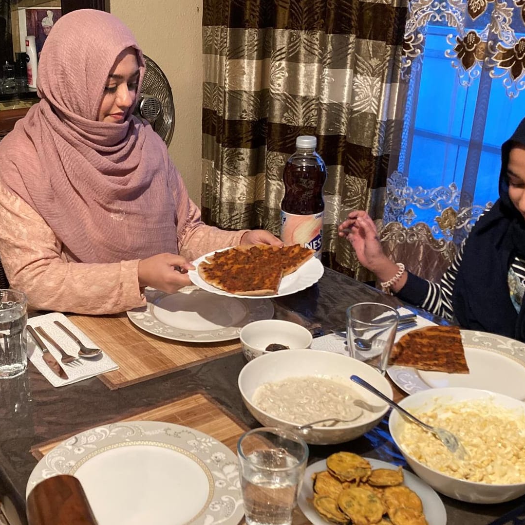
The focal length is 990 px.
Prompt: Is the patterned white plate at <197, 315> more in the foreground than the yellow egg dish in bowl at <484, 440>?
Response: No.

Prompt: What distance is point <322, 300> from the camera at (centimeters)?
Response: 184.5 centimeters, roughly.

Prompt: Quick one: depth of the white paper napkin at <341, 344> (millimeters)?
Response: About 1655 millimeters from the camera.

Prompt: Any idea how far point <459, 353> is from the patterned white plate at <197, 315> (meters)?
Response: It comes to 0.463 meters.

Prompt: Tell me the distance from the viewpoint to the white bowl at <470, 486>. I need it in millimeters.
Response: 1282 millimeters from the camera.

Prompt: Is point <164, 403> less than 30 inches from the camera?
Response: No.

